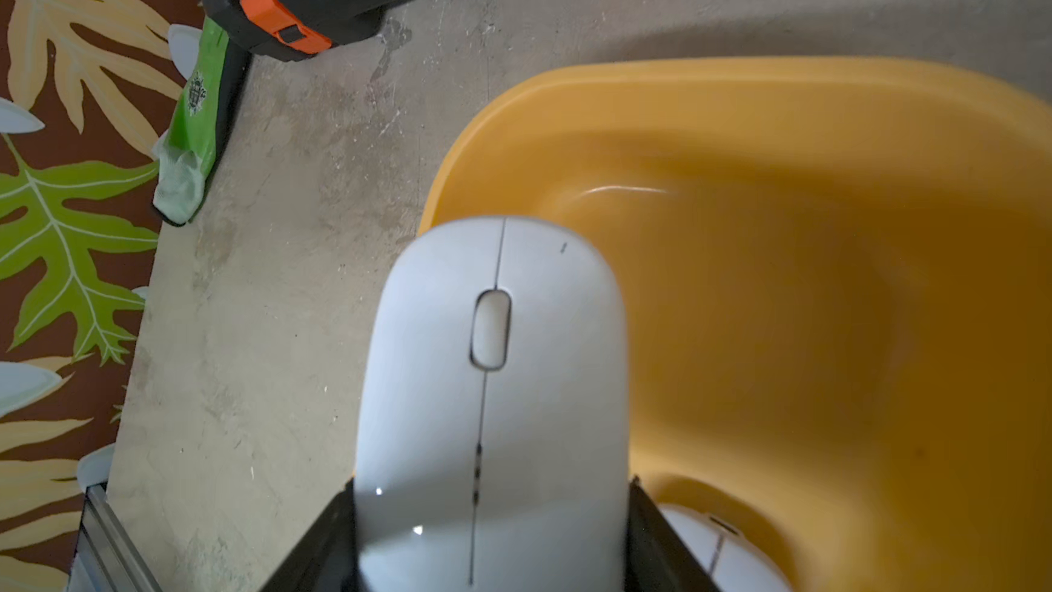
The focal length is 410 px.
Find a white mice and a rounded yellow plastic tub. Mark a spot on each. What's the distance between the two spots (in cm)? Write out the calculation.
White mice: at (493, 418), depth ≈ 8.1 cm
Rounded yellow plastic tub: at (820, 211), depth ≈ 13.8 cm
Offset in the image plane ≈ 12.2 cm
Depth offset = 13.8 − 8.1 = 5.7 cm
Total distance = √(offset in the image plane² + depth offset²) = √(12.2² + 5.7²) = 13.5 cm
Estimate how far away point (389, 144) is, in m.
0.272
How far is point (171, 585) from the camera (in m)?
0.363
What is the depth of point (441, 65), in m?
0.254
